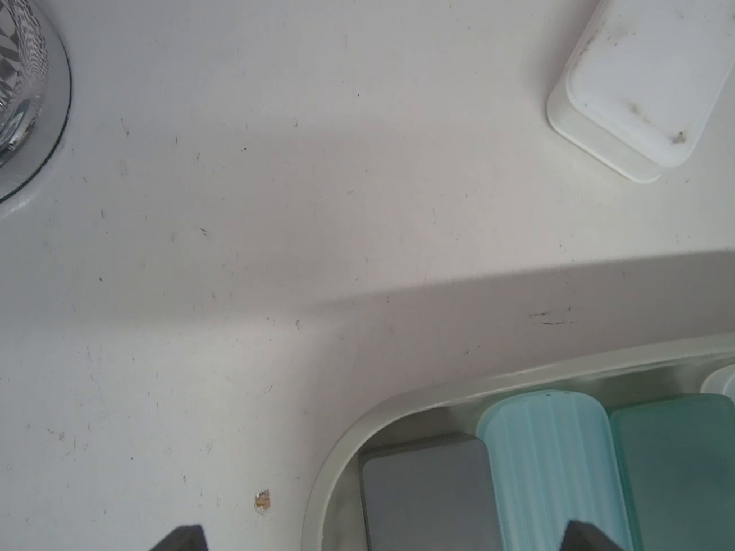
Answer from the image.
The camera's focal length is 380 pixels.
The spot at pixel 258,290 lies at roughly 22.3 centimetres from the camera.
Between the spot at pixel 34,505 and the spot at pixel 42,23, the object deeper in the scene is the spot at pixel 42,23.
Along the camera's viewing axis, the spot at pixel 472,329 is 23.5 centimetres out.
From where the picture was taken, the spot at pixel 49,229 is about 21.6 centimetres away.
The spot at pixel 234,426 lies at roughly 20.7 centimetres from the camera.
